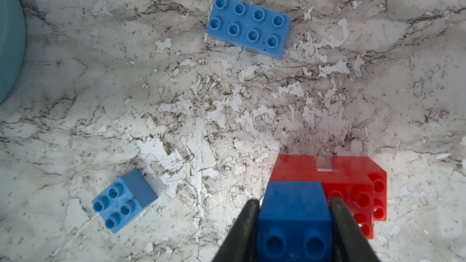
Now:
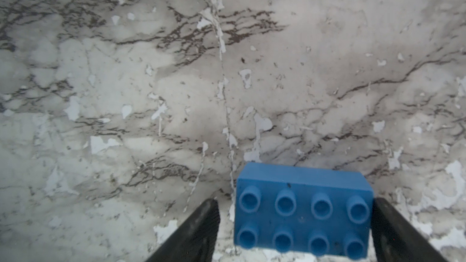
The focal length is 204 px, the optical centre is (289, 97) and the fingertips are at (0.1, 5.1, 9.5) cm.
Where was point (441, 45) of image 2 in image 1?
out of view
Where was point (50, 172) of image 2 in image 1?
[97, 0]
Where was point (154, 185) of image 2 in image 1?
[160, 15]
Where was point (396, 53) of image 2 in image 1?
out of view
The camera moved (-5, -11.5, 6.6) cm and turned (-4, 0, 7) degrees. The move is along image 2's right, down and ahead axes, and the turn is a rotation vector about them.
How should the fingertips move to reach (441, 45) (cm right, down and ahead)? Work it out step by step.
Same point in image 1: out of view, so can't triangulate
Depth ≈ 10.6 cm
Right of the camera ≈ 7.9 cm
Down from the camera ≈ -2.5 cm
Offset = (right, down, depth) - fingertips = (7.9, -2.5, 10.6) - (0.1, 5.1, 9.5) = (7.8, -7.6, 1.1) cm
If I closed now, would that point be between the fingertips? no
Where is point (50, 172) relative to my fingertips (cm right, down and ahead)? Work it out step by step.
Same point in image 1: (97, 0)
Lens distortion: small, but non-square pixels can throw off triangulation
Depth ≈ 11.8 cm
Right of the camera ≈ -13.9 cm
Down from the camera ≈ 4.1 cm
Offset = (right, down, depth) - fingertips = (-13.9, 4.1, 11.8) - (0.1, 5.1, 9.5) = (-14.0, -1.0, 2.3) cm
If I closed now, would that point be between the fingertips? no
